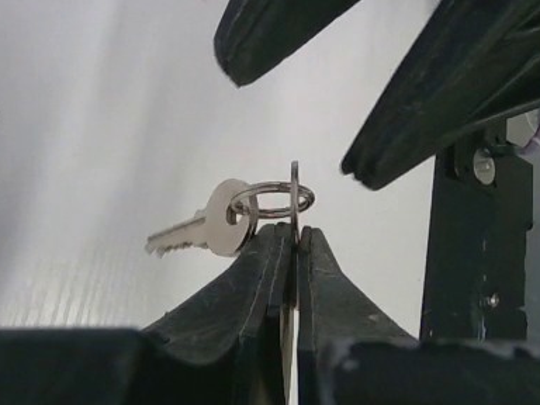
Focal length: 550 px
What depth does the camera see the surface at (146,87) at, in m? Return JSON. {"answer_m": 0.270}
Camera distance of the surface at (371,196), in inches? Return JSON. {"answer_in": 14.0}
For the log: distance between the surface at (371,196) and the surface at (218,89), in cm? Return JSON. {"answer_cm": 12.6}
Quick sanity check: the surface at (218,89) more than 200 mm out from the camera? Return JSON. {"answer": true}
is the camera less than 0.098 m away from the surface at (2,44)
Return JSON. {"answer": false}
